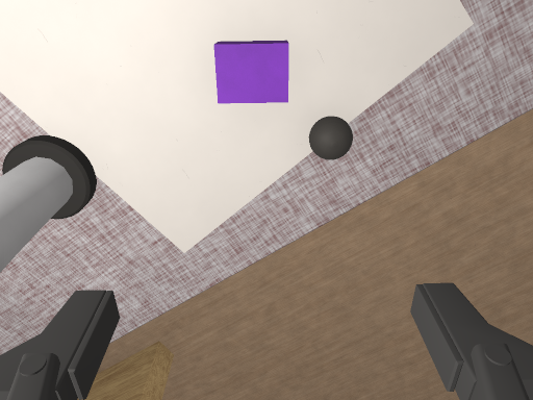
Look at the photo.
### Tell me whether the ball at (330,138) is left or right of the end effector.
right

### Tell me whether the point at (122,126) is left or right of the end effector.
left

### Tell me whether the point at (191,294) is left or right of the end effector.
left

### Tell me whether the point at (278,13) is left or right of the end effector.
right

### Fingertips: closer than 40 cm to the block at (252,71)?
yes

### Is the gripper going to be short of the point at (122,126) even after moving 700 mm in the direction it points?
no

